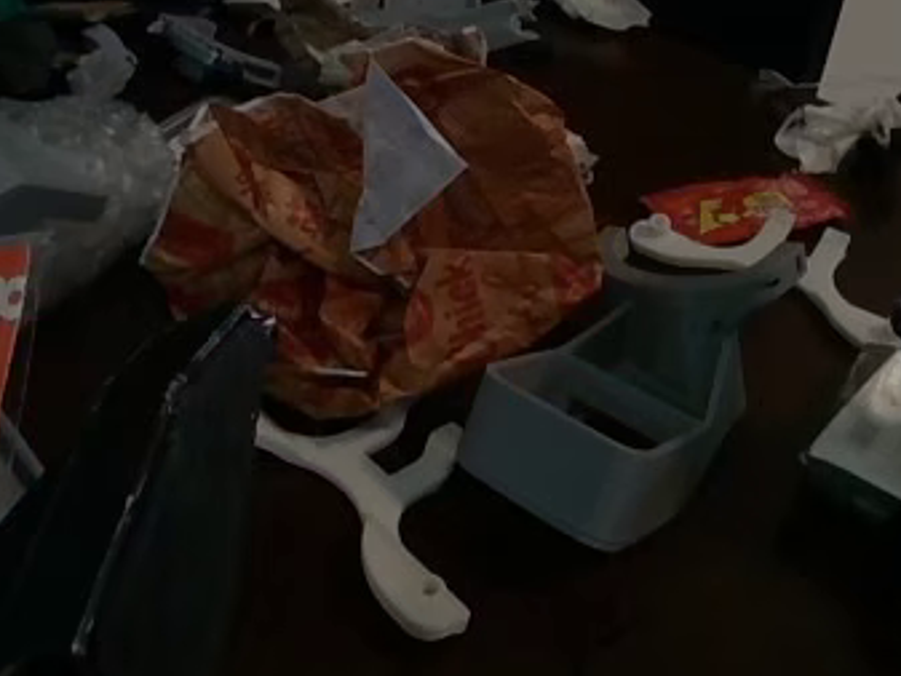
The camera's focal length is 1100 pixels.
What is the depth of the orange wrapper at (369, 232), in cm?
33.1
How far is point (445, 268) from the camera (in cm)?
30.7
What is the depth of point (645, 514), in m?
0.275
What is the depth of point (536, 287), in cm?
31.9
